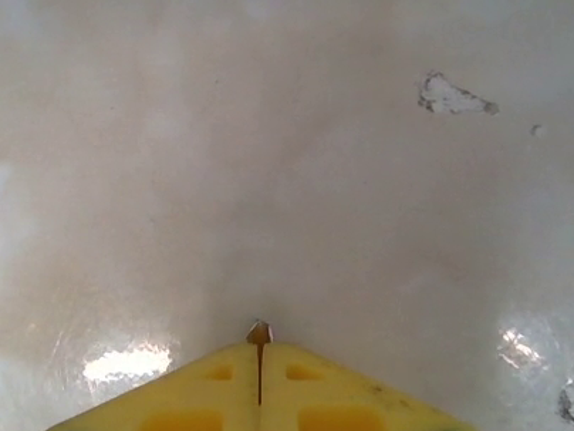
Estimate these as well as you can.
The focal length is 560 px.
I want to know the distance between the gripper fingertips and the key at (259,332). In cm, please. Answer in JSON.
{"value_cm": 0.7}

